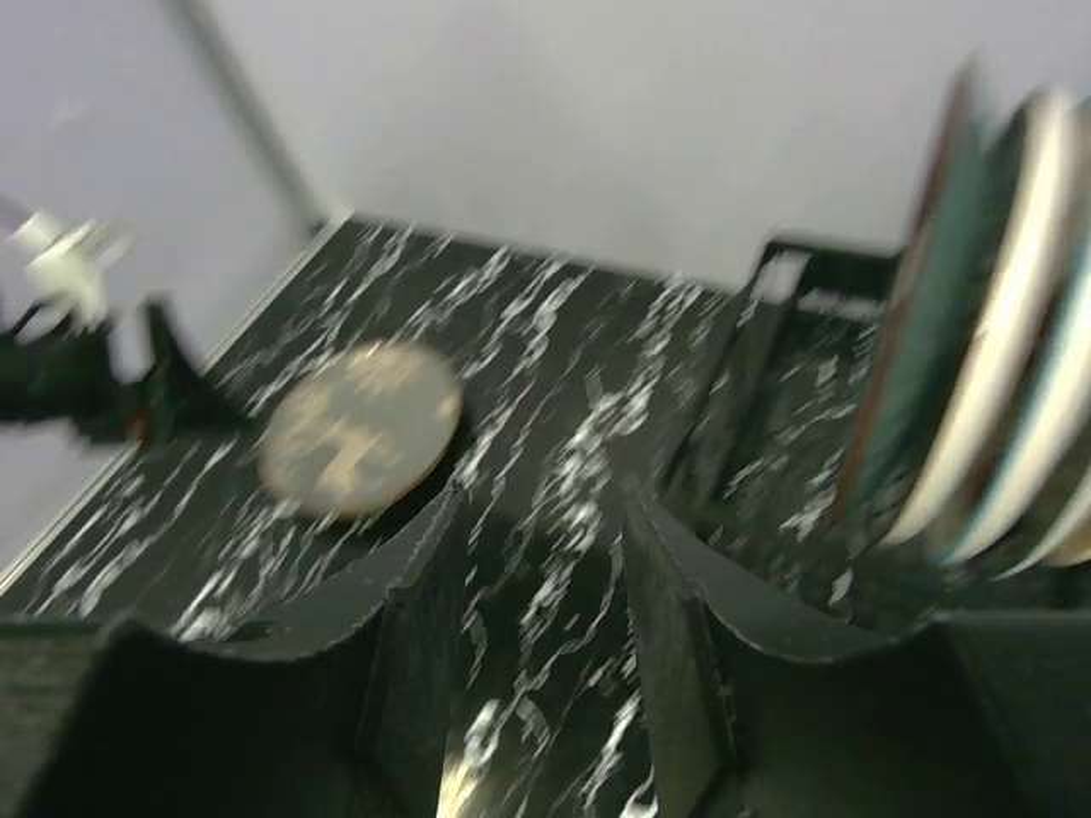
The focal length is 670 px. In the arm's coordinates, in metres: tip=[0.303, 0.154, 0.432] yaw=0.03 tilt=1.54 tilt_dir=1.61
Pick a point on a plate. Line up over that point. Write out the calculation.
Plate: pixel (1032, 157)
Where the gripper would land: (658, 802)
Error right in the picture ≈ 0.162 m
Error up in the picture ≈ 0.126 m
Picture right, in the arm's axes = (cos(yaw), sin(yaw)) = (cos(0.03), sin(0.03)) = (1.000, 0.030)
Picture up, in the arm's axes = (-sin(yaw), cos(yaw)) = (-0.030, 1.000)
Move = error right * picture right + error up * picture up = 0.162 * (1.000, 0.030) + 0.126 * (-0.030, 1.000) = (0.158, 0.131) m
New position = tip + move = (0.303, 0.154) + (0.158, 0.131) = (0.461, 0.285) m
Distance to move = sqrt(0.158^2 + 0.131^2) = 0.205 m
Lined up before moving (within 0.02 m)? 0.205 >= 0.02, so no
